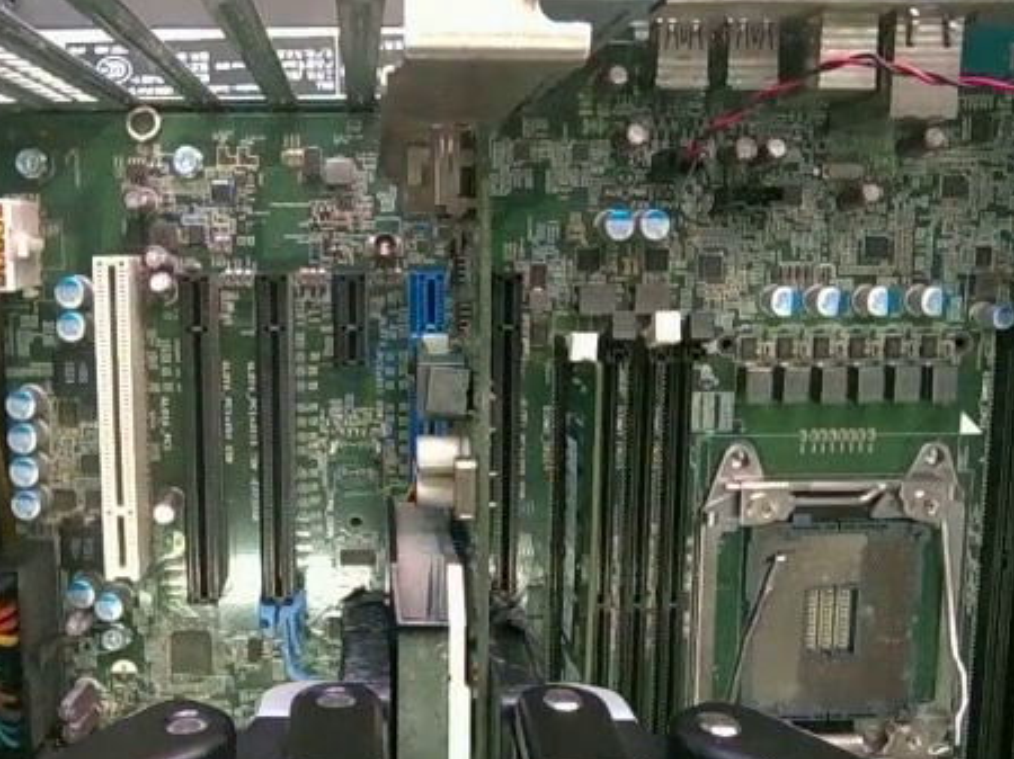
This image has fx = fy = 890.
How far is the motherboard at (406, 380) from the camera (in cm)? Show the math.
True span ≈ 27.5 cm
Endpoints: (7, 360), (995, 411)
Apparent span = √((995 - 7)² + (411 - 360)²) = 989 px
Distance = focal length × true span / apparent span = 890 × 27.5 / 989 = 24.7 cm
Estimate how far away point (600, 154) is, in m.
0.24
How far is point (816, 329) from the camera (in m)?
0.24
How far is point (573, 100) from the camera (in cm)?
23.6
